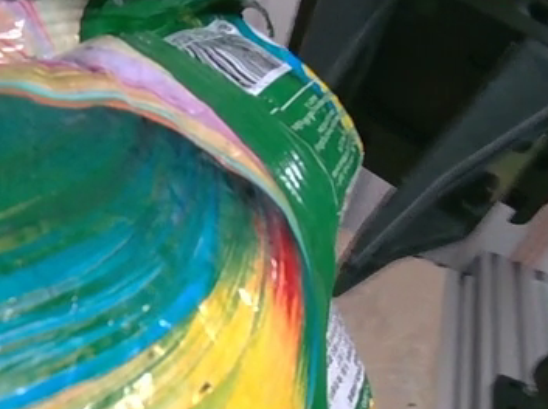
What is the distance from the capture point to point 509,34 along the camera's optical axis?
167mm

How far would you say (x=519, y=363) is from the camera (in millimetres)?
641

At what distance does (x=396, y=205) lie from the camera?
14.8 centimetres

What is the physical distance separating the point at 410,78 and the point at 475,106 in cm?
3.4

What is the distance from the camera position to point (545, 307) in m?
0.728

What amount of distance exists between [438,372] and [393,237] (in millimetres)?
496

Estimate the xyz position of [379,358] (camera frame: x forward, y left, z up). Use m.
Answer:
(0.592, -0.103, -0.152)

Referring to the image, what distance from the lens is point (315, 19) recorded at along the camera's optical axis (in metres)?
0.168

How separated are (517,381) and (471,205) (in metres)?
0.481

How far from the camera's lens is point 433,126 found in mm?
191

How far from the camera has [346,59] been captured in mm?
163

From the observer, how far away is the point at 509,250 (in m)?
0.780

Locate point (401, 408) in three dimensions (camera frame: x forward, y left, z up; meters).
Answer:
(0.550, -0.116, -0.187)

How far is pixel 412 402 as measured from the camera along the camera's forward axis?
0.559 metres

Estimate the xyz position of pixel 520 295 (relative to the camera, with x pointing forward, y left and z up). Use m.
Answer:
(0.733, -0.293, -0.109)
